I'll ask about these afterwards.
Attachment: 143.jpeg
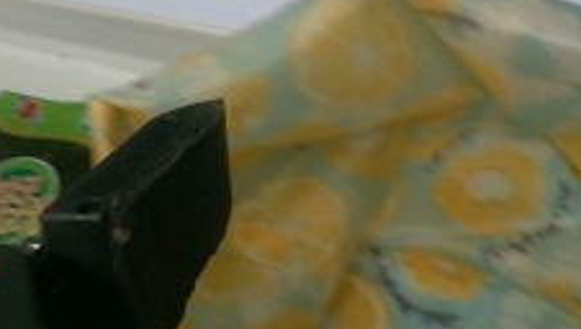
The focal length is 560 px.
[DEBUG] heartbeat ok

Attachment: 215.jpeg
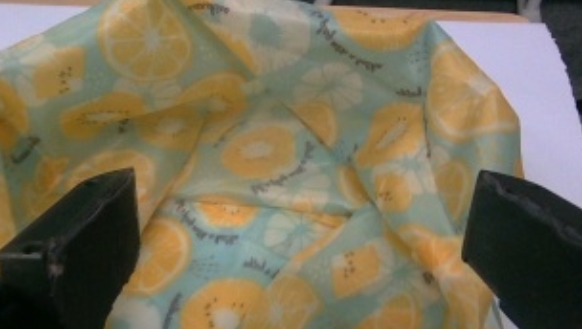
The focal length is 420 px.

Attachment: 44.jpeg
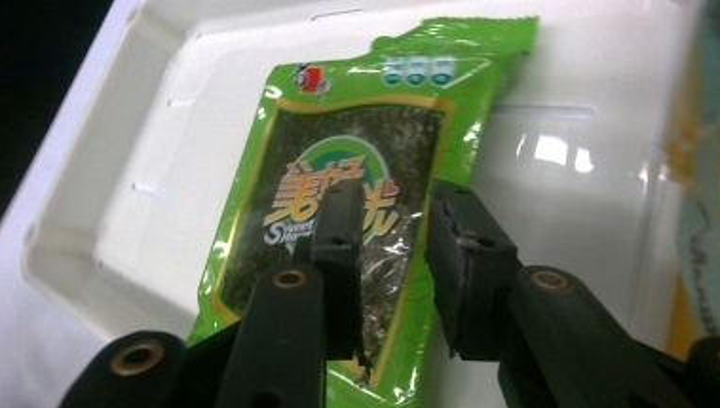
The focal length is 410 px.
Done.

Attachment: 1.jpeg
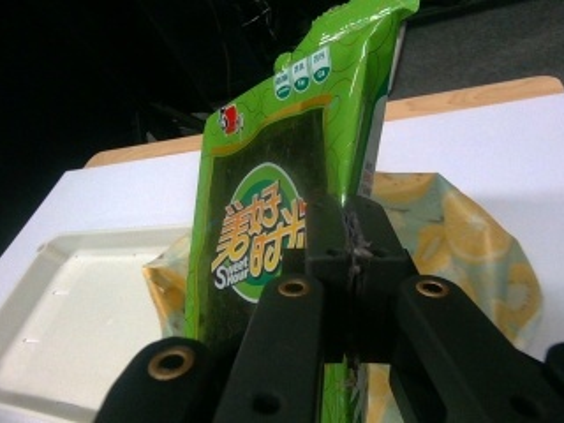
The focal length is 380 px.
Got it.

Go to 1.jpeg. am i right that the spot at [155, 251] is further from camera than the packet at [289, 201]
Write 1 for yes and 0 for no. 1
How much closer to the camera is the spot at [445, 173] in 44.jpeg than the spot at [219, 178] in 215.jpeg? 12.0 cm
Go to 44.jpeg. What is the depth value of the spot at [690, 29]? 13.0 cm
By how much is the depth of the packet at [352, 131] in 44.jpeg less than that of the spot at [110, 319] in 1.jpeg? 28.5 cm
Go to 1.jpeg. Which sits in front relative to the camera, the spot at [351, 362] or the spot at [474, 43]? The spot at [351, 362]
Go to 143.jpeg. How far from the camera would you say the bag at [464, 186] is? 24.2 cm
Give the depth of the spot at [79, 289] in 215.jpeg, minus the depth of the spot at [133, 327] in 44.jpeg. -13.8 cm
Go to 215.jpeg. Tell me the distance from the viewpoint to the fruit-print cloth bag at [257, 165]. 25.4 cm
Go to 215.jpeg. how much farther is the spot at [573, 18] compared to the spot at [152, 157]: 138.7 cm
